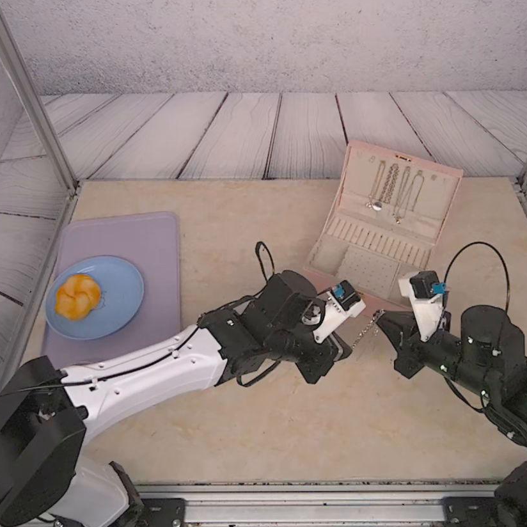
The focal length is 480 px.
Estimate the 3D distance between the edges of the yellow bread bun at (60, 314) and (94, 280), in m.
0.09
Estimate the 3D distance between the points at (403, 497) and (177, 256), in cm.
62.7
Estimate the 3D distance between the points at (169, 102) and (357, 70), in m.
0.42
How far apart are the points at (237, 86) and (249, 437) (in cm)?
71.1
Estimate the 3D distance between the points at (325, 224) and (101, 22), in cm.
60.9
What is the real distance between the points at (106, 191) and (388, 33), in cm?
77.3
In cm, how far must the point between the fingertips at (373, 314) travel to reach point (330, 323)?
9.3
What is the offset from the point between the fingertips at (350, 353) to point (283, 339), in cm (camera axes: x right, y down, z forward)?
-11.1, -5.1, -11.1
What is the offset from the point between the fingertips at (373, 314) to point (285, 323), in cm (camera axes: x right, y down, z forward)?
-14.2, -1.2, -12.1
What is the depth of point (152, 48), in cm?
99.7
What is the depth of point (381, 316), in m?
0.74
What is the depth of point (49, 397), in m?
0.47
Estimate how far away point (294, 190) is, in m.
1.23
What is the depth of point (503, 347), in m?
0.55
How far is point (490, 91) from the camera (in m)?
1.08
